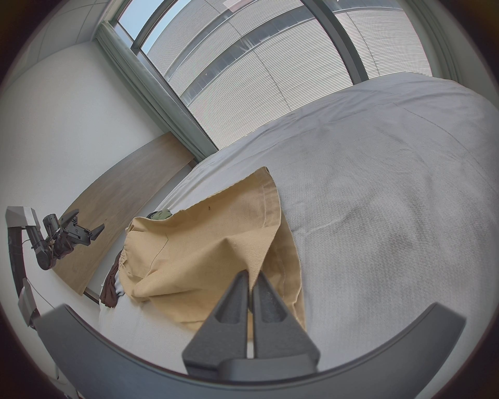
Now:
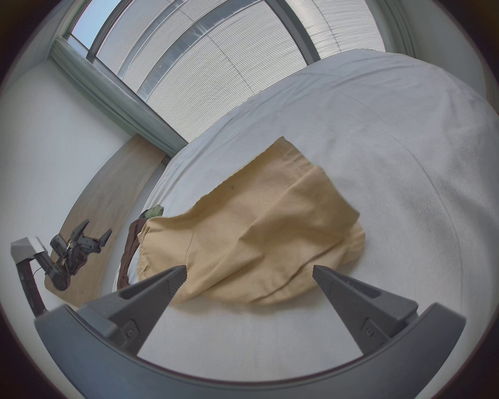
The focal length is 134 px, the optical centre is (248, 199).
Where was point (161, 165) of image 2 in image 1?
[187, 166]
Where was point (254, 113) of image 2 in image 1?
[294, 125]
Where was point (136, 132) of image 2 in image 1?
[169, 129]
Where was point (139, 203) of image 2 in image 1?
[156, 200]
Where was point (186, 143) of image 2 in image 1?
[217, 150]
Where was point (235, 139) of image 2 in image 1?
[267, 152]
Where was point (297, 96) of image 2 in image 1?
[351, 110]
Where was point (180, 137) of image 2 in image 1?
[212, 144]
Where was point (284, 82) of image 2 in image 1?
[329, 98]
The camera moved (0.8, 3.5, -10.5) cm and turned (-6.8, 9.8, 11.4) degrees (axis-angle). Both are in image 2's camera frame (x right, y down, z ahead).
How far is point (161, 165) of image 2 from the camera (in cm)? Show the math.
Same point in image 1: (187, 166)
Lens distortion: too large to triangulate
Estimated depth ~ 120.7 cm
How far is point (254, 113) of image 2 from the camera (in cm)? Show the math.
Same point in image 1: (294, 125)
Lens distortion: too large to triangulate
Estimated depth ~ 52.7 cm
